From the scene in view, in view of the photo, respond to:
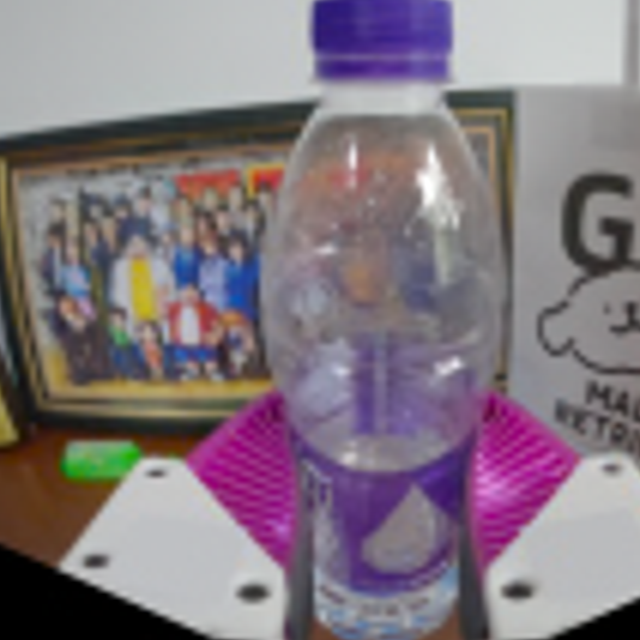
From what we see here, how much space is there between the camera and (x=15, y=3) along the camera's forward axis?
0.468 m

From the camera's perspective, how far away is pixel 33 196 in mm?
525

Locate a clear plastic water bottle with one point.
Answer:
(383,220)

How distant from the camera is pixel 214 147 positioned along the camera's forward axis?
1.668 ft

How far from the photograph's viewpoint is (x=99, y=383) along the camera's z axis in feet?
1.888

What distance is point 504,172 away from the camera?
0.496 m

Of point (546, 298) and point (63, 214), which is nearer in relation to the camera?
point (546, 298)

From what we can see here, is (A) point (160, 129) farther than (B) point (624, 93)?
Yes

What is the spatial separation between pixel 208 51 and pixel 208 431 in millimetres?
413

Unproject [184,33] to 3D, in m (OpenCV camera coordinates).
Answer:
(-0.154, -0.294, 0.490)

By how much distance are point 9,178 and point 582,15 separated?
68.7 cm

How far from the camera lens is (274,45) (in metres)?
0.495

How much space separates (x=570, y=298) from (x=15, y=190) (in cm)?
57.4

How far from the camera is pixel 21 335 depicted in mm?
552

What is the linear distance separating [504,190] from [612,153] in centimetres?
19.4

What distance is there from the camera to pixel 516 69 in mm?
500

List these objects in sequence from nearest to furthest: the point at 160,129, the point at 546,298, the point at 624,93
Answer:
the point at 624,93
the point at 546,298
the point at 160,129

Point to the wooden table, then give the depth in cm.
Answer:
(9, 473), 49.6 cm

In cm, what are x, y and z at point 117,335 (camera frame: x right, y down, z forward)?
(-22.3, 2.7, 55.7)
